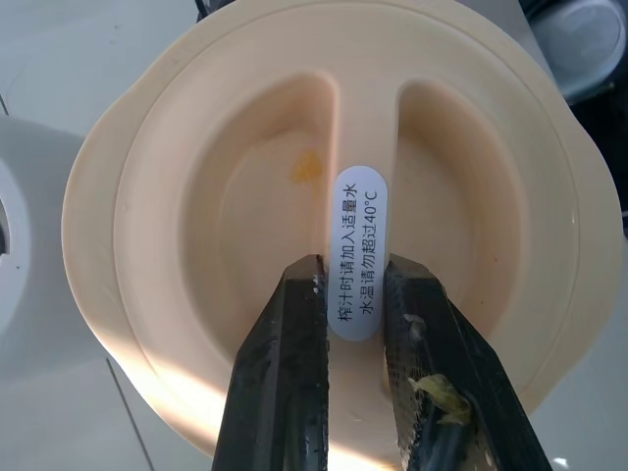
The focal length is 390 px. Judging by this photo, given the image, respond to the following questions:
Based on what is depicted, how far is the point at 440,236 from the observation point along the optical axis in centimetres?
11.9

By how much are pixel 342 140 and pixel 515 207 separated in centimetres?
5.1

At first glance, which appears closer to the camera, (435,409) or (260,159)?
(435,409)

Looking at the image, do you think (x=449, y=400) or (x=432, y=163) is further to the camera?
(x=432, y=163)

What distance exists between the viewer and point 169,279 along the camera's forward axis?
0.324ft

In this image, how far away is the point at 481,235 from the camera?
0.12 meters

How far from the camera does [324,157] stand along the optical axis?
0.335 ft

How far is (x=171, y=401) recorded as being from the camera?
3.83 inches

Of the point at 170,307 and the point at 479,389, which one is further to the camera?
the point at 170,307

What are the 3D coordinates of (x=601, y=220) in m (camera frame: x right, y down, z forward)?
(0.077, -0.005, 0.101)

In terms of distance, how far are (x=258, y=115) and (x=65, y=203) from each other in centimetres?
5.5

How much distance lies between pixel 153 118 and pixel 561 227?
0.11 metres

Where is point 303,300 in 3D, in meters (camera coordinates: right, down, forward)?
(-0.002, 0.012, 0.075)

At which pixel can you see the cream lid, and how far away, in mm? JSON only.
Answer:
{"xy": [196, 196], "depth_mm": 104}

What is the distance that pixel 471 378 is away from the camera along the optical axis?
6.1cm

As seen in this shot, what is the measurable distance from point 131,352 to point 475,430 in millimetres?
81

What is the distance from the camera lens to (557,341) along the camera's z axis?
100 mm

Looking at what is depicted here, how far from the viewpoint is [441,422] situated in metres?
0.06
